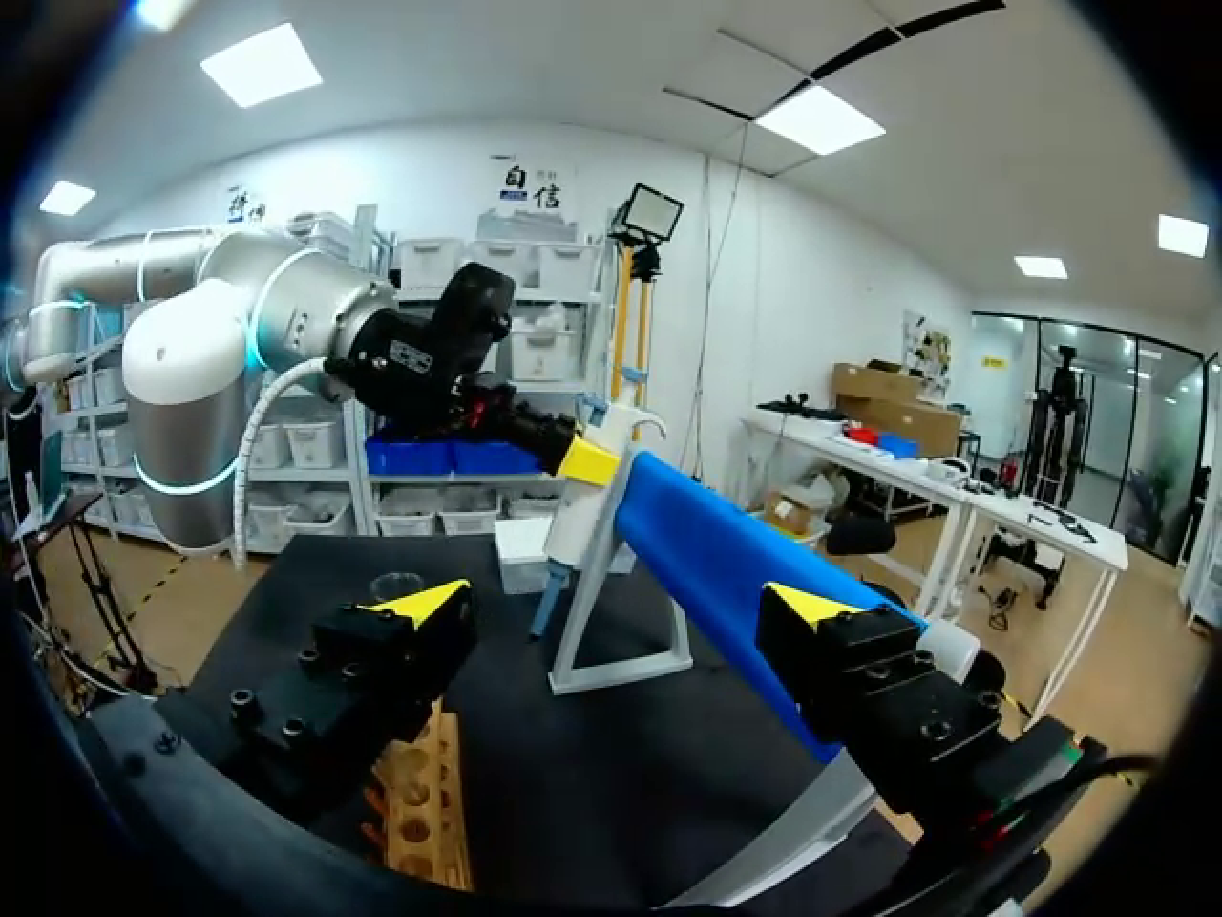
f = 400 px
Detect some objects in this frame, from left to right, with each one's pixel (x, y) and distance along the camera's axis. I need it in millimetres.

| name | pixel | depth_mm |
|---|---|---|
| white storage bin | [314, 444] | 1532 |
| white storage bin | [323, 514] | 1684 |
| blue plastic bin | [384, 457] | 1596 |
| white storage bin | [401, 512] | 1834 |
| white storage bin | [421, 262] | 1484 |
| white storage bin | [464, 511] | 2010 |
| blue plastic bin | [484, 457] | 1730 |
| white storage bin | [516, 260] | 1635 |
| white storage bin | [520, 543] | 576 |
| white storage bin | [535, 354] | 1712 |
| white storage bin | [566, 270] | 1711 |
| white desk | [821, 440] | 1908 |
| cardboard box | [848, 379] | 2757 |
| blue plastic bin | [902, 447] | 1639 |
| cardboard box | [934, 428] | 2429 |

